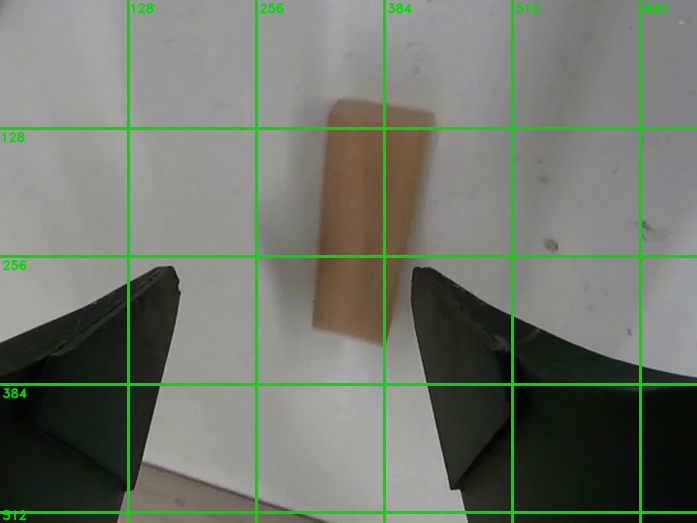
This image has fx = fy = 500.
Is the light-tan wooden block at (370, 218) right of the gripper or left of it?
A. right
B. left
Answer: A
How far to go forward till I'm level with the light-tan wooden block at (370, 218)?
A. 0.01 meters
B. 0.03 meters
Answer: B
